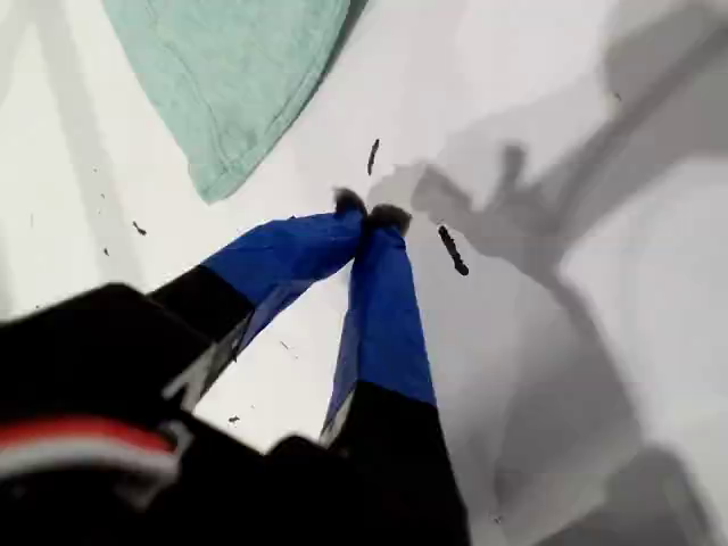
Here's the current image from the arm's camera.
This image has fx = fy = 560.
Operator: camera to point 130,42 distance pls
Answer in a sentence.
Robot: In camera coordinates, point 130,42 has a depth of 11.1 inches.
Operator: Distance from camera: which is greater, point 629,491 or point 236,129? Answer in a sentence.
Robot: Of point 629,491 and point 236,129, the one with the larger depth is point 236,129.
Operator: I need the actual distance from point 718,309 to point 236,129, not the on-screen one. Answer in a sentence.
Robot: In the real scene, point 718,309 and point 236,129 are separated by 7.6 inches, point to point.
Operator: I'd like the distance from the camera to point 667,223. Answer in a sentence.
Robot: The distance from the camera to point 667,223 is 5.9 inches.
Operator: point 532,530 vs point 584,243, which is further away
Answer in a sentence.
Robot: From the camera's viewpoint, the farther of point 532,530 and point 584,243 is point 532,530.
Operator: Can you measure point 130,42 to point 584,243? Answer in a sentence.
Robot: The 3D distance between point 130,42 and point 584,243 comes to 9.5 inches.
Operator: Camera-to-point 718,309 range? Answer in a sentence.
Robot: The scene depth at point 718,309 is 5.7 inches.
